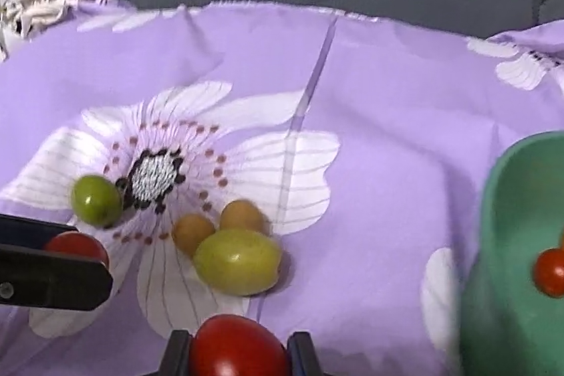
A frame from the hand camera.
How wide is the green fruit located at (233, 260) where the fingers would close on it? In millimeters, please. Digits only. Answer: 44
